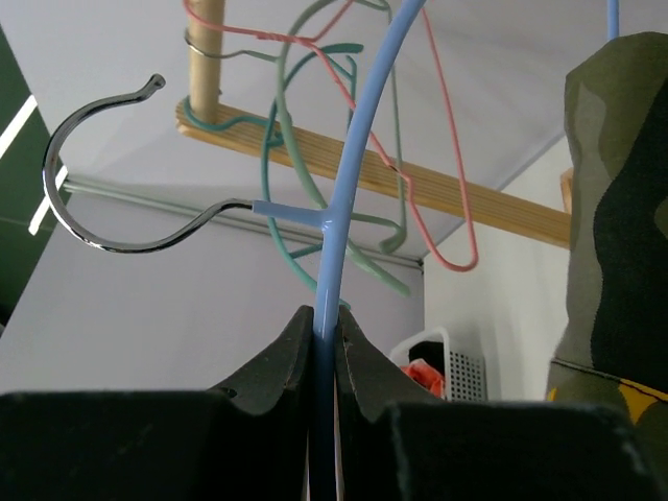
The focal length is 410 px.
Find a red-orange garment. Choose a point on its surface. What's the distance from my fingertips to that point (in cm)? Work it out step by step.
Where the fingertips would meet: at (323, 309), depth ≈ 14.9 cm
Red-orange garment: at (419, 370), depth ≈ 69.4 cm
Forward = object depth − fingertip depth = 69.4 − 14.9 = 54.5 cm
Right of the fingertips ≈ 14.9 cm
Down from the fingertips ≈ 17.7 cm
Total distance = √(forward² + right² + down²) = √(54.5² + 14.9² + 17.7²) = 59.2 cm
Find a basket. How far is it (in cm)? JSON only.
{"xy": [464, 360], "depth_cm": 74.4}
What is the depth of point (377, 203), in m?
0.979
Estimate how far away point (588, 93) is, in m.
0.171
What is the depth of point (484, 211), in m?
0.501
